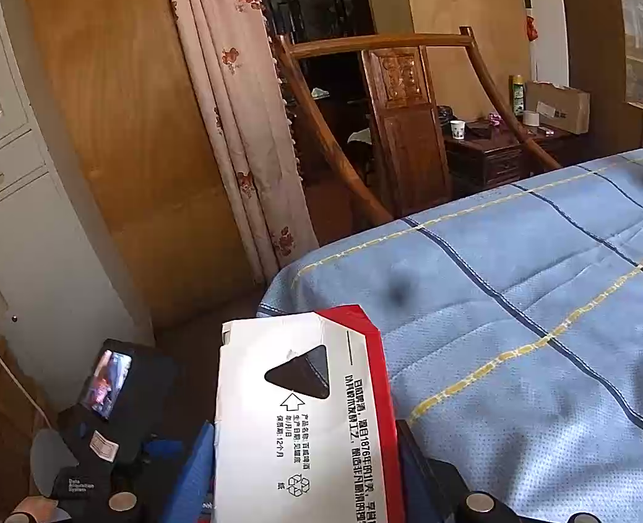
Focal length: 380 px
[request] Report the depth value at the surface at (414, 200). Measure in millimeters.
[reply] 917 mm
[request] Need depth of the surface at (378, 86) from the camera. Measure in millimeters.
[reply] 800 mm
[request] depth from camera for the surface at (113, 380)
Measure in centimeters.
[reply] 19.6 cm
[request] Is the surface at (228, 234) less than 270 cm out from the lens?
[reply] Yep
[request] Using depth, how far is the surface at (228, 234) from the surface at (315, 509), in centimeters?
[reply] 166.6 cm
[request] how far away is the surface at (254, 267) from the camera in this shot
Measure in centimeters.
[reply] 179.9 cm
